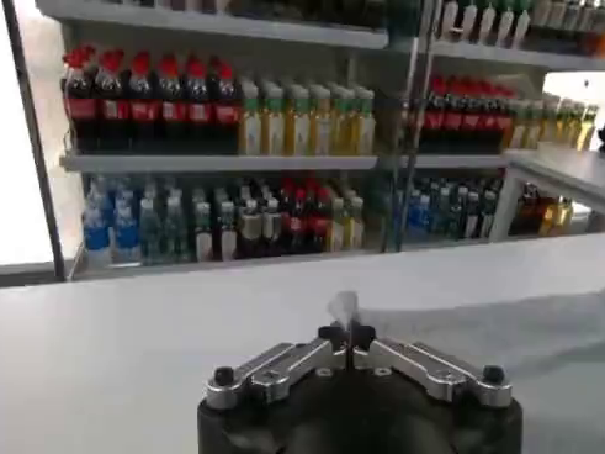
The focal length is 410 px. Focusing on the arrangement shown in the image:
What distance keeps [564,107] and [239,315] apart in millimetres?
1645

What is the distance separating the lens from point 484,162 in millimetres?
1367

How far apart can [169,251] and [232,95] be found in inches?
19.32

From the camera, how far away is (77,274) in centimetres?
117.9

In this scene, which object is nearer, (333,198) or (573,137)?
(333,198)

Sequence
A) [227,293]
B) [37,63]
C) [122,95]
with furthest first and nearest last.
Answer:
[37,63] → [122,95] → [227,293]

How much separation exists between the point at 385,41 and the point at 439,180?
1.928 feet

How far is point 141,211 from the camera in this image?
1159 mm

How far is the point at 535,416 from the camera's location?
0.299 metres

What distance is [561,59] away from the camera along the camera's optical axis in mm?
1400

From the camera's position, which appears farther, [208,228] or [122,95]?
[208,228]

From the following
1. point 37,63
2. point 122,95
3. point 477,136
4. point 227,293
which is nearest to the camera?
point 227,293

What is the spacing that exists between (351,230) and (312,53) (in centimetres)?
65.9

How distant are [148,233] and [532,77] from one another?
5.738ft

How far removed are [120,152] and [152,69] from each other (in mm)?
255

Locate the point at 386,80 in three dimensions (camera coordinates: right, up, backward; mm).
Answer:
(262, 453, -1256)

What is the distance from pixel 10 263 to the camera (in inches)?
67.91

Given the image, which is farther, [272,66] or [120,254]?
[272,66]

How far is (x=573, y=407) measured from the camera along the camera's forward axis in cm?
30.9

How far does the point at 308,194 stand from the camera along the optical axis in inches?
51.67

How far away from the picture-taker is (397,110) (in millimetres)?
1204

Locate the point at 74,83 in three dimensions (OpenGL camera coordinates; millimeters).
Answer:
(-560, 353, -1026)

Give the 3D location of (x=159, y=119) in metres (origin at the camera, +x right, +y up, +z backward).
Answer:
(-0.382, 0.288, -1.110)
